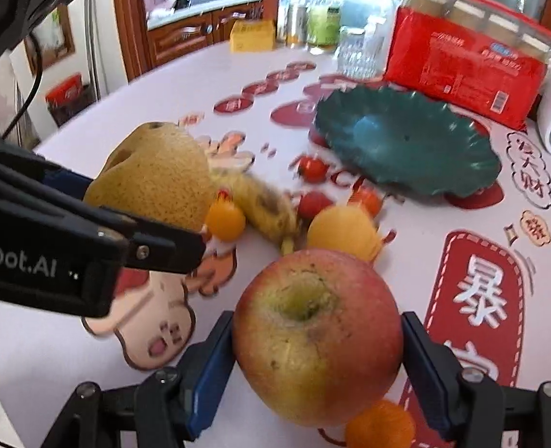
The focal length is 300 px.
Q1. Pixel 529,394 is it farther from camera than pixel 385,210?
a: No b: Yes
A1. a

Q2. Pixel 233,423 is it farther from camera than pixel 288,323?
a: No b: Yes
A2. b

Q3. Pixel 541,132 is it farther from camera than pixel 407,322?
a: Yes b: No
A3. a

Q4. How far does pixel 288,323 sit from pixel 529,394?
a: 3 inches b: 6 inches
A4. a

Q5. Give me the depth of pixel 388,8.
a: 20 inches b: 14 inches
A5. a

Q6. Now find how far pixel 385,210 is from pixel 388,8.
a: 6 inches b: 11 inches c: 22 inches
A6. c

